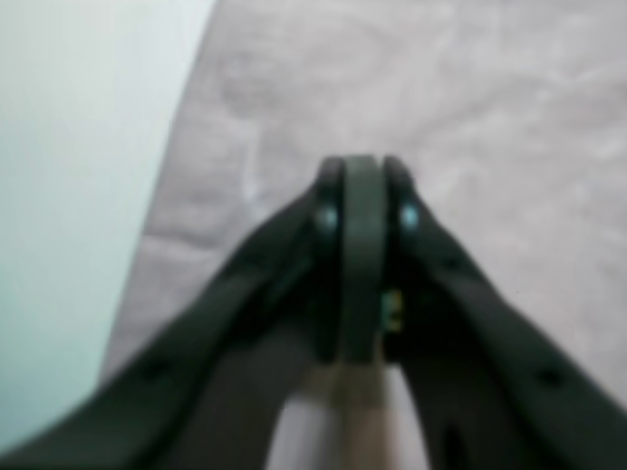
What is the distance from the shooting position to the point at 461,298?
0.08m

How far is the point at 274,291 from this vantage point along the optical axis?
0.08 metres

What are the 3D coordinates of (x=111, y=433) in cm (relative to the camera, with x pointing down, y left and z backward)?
(2.2, 2.2, -5.6)

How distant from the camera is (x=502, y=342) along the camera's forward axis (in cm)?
6.8

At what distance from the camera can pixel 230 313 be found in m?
0.07

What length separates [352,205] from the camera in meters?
0.10

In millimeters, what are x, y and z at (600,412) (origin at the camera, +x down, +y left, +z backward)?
(22, -35, -58)

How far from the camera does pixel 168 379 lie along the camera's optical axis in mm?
64

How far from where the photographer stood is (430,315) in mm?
86

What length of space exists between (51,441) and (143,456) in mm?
11

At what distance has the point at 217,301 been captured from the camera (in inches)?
3.08

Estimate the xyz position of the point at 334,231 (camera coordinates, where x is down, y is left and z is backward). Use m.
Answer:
(-0.001, -0.004, -0.098)

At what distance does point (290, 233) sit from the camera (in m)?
0.10
